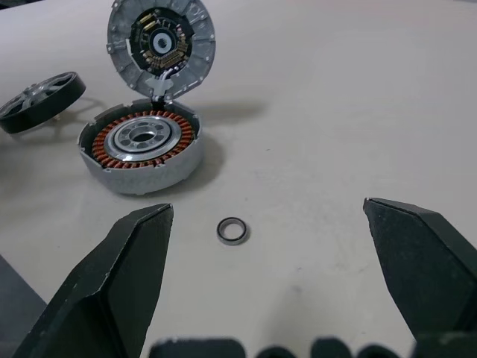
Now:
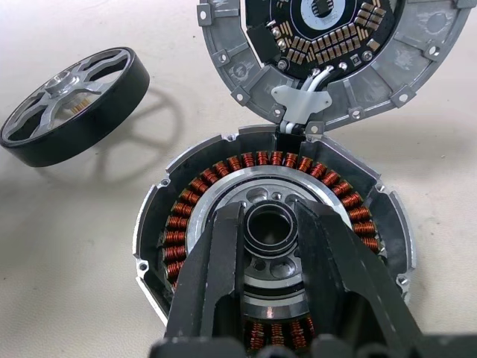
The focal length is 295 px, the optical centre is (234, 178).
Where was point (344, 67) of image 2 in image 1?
[176, 68]
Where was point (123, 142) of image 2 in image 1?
[70, 123]
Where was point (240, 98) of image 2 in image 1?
[131, 86]
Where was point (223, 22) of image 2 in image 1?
[119, 52]
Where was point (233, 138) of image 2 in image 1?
[130, 106]
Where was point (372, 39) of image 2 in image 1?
[185, 56]
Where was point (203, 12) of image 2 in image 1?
[109, 47]
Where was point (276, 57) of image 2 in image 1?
[146, 66]
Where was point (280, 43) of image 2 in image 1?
[147, 60]
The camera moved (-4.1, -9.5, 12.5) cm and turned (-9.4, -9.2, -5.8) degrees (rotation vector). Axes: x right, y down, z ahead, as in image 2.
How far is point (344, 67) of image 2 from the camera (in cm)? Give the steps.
Match in image 1: (176, 68)
Lens distortion: small
Corrected for the turn = (176, 68) rotated by (9.4, 9.2, 5.8) degrees = (236, 8)
Shift in x = 236 − 344 = -108 px
Pixels from centre = 236 − 234 = 2 px
Depth = (focal length × move right − pixels from centre × move ahead) / shift = (295 × (-4.1) − 2 × 12.5) / (-108) = (-1209.5 − 25) / (-108) = -1234.5 / (-108) = 11.4 cm
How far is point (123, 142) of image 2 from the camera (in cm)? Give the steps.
Match in image 1: (70, 123)
Lens distortion: small
Corrected for the turn = (70, 123) rotated by (9.4, 9.2, 5.8) degrees = (130, 63)
Shift in y = 63 − 142 = -79 px
Pixels from centre = 63 − 178 = -115 px
Depth = (focal length × move down − pixels from centre × move ahead) / shift = (295 × (-9.5) − (-115) × 12.5) / (-79) = (-2802.5 − (-1437.5)) / (-79) = -1365 / (-79) = 17.3 cm
